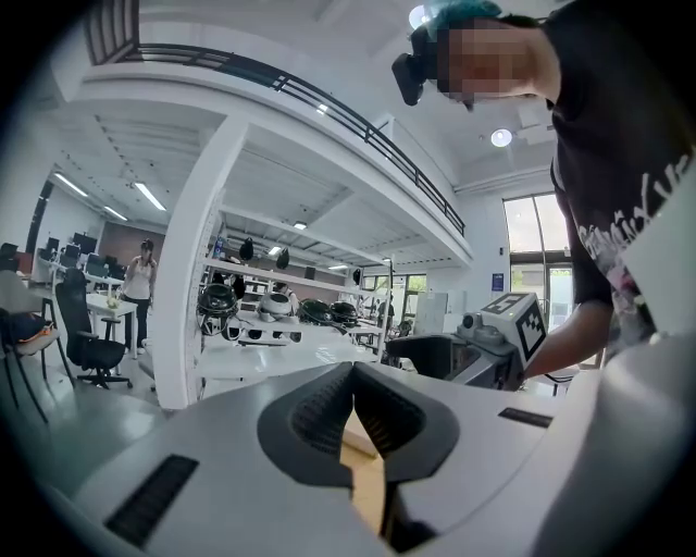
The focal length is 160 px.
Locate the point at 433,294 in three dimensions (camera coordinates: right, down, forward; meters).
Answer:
(2.403, 0.431, 4.377)

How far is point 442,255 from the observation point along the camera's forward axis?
4306 millimetres

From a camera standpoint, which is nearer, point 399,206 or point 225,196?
point 399,206

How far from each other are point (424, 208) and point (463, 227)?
2870mm

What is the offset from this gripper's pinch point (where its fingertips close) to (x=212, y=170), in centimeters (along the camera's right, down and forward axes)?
(-102.2, -86.5, 76.3)

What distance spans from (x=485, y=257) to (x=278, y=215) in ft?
17.295

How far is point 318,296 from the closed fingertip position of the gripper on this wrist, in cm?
527.0

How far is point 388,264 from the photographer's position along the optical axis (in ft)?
6.901

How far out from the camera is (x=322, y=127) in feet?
4.247

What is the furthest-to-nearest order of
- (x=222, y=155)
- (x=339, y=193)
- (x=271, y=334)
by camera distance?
(x=339, y=193) → (x=271, y=334) → (x=222, y=155)

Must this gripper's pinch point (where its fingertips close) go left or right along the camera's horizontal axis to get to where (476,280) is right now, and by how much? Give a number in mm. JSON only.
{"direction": "right", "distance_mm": 3419}

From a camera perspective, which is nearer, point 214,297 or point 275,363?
point 214,297

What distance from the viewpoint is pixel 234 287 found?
5.102 feet

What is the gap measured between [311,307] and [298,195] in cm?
195.7

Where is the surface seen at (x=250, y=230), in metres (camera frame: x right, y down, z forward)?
(-1.039, -0.520, 1.544)

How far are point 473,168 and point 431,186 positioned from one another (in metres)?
2.555

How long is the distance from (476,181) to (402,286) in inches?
165.00

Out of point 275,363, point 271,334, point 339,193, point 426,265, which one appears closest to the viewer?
point 275,363

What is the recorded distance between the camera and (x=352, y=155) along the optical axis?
1597mm

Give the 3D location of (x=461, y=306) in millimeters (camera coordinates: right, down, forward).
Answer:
(2935, 707, 3773)

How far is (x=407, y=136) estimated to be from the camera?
293.5 centimetres

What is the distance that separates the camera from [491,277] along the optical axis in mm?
3485

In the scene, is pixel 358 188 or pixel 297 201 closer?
pixel 358 188

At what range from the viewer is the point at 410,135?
2949 millimetres

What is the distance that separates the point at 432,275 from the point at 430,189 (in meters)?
2.692

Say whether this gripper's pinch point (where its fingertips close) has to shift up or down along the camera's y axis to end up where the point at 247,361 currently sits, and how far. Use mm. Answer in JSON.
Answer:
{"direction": "down", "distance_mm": 723}

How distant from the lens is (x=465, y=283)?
3972mm
